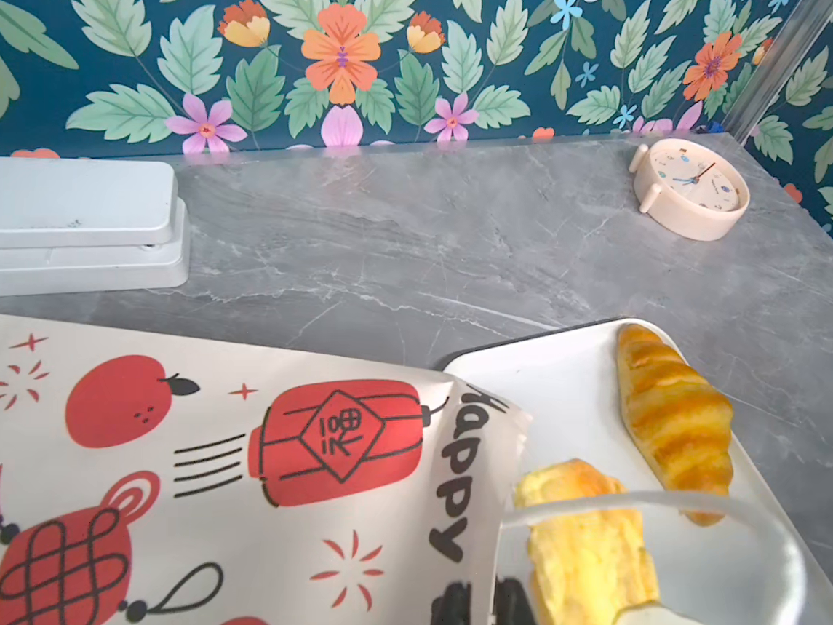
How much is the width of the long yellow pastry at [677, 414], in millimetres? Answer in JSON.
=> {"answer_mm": 76}
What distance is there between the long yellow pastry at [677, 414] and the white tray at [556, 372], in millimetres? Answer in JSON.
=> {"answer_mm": 96}
